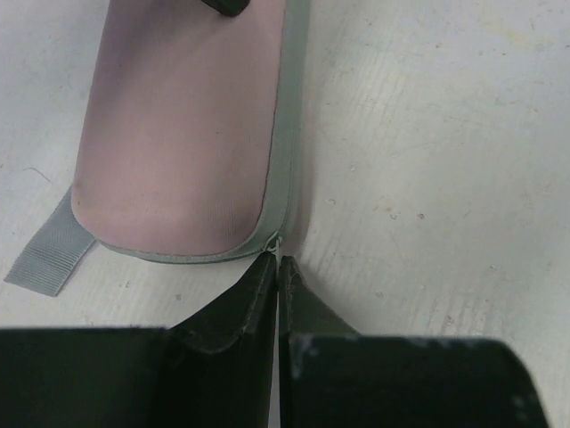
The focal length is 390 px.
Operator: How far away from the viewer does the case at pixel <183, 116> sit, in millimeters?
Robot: 128mm.
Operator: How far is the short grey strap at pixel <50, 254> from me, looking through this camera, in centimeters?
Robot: Maybe 18.2cm.
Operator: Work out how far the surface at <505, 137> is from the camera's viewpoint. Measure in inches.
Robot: Around 6.2in.
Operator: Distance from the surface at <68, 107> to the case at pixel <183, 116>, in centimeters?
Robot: About 10.9cm apart.
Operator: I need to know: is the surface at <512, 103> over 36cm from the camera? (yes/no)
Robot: no
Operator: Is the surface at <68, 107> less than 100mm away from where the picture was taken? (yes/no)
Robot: no
